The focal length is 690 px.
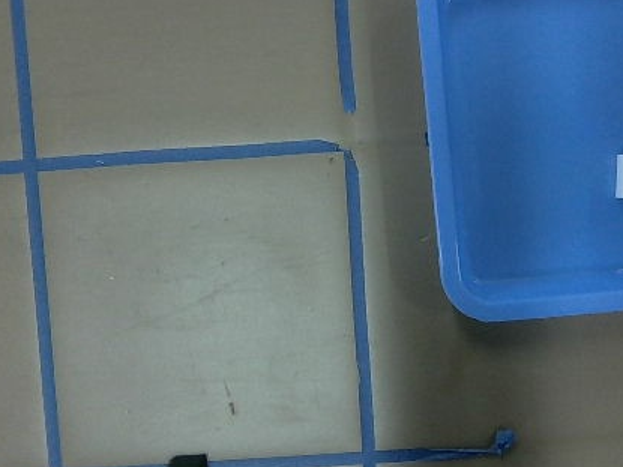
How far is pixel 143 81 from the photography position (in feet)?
1.742

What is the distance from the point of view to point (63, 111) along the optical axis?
1.767 ft

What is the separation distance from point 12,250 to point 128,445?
173 millimetres

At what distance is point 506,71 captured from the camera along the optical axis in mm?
503

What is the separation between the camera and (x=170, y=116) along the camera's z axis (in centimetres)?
53.1

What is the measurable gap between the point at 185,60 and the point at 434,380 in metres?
0.306

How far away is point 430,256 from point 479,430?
13.9 centimetres

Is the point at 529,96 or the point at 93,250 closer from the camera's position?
the point at 529,96

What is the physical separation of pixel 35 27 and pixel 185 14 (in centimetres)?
11.3

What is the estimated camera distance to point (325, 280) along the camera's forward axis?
1.739 ft

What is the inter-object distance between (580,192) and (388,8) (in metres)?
0.200

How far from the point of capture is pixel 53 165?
54.3cm

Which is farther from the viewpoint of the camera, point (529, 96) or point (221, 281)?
point (221, 281)

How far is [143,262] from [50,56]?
16.9 centimetres

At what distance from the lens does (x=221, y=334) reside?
0.541 m

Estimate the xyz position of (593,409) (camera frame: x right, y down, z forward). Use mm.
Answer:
(215, 134, 518)

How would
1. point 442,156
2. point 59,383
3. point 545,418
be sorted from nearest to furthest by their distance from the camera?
1. point 442,156
2. point 545,418
3. point 59,383

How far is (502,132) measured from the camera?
1.664 ft

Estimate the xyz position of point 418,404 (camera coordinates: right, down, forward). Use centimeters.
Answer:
(8.2, 13.1, 53.1)

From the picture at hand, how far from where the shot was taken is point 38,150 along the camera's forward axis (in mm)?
543

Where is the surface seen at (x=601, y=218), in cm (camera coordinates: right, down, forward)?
(21.8, -1.1, 50.6)

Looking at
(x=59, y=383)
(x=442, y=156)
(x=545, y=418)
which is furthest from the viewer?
(x=59, y=383)
